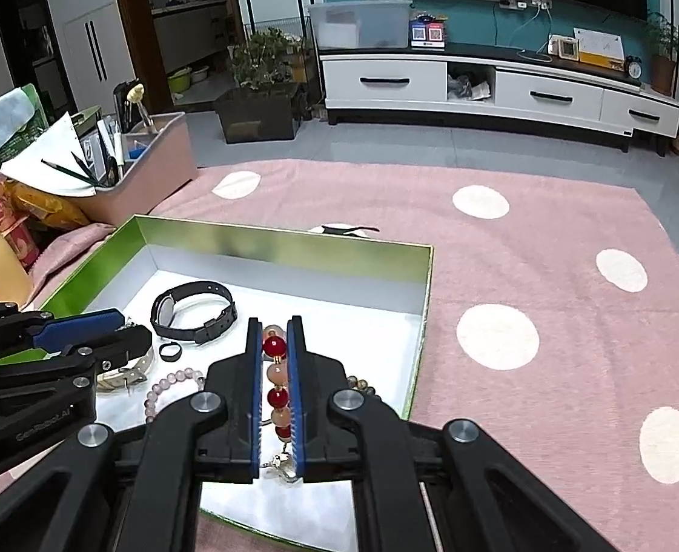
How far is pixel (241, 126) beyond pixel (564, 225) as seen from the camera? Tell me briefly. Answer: Approximately 129 cm.
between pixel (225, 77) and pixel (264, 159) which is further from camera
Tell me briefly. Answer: Farther: pixel (225, 77)
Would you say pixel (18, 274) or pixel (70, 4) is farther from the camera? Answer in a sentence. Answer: Pixel (70, 4) is more distant.
